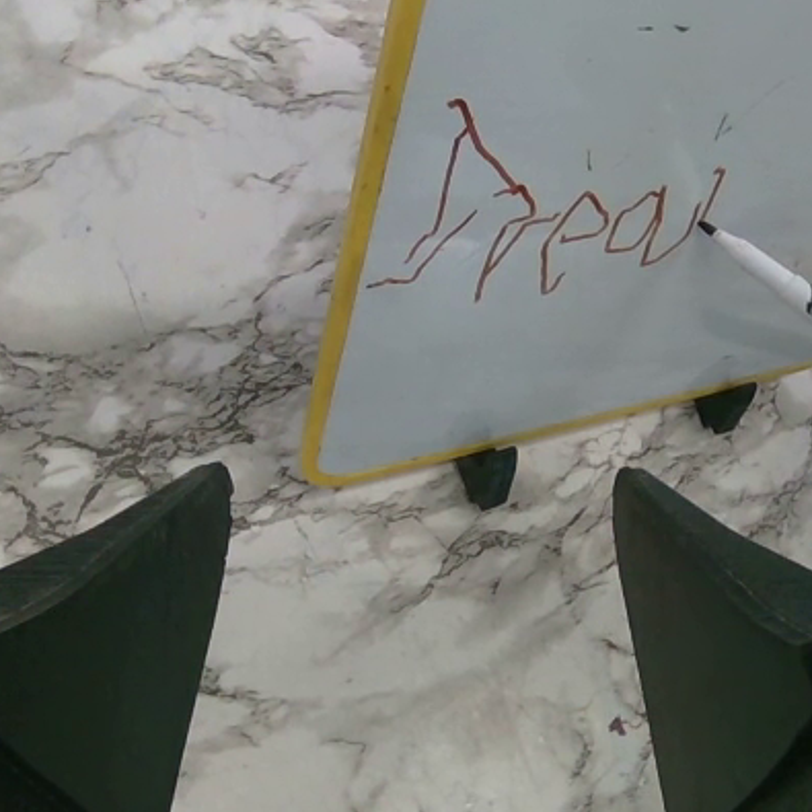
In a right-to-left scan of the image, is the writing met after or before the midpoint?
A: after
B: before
B

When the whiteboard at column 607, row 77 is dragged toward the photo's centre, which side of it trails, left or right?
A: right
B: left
A

